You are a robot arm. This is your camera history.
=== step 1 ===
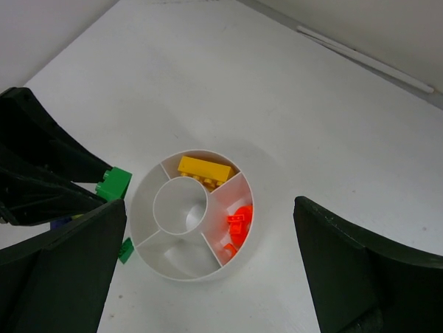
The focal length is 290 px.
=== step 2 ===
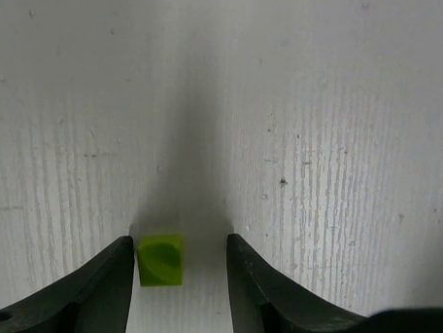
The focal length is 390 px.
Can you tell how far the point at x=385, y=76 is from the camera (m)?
~0.141 meters
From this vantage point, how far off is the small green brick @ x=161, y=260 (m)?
~0.143 meters
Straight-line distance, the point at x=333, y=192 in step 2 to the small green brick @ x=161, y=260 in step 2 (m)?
~0.071 meters
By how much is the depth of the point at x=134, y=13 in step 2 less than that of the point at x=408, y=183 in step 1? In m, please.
0.230 meters
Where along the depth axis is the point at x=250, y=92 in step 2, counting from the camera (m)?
~0.140 meters
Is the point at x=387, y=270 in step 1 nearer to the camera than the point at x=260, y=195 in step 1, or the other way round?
the point at x=387, y=270 in step 1
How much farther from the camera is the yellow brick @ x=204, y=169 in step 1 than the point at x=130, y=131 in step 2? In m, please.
0.200 meters
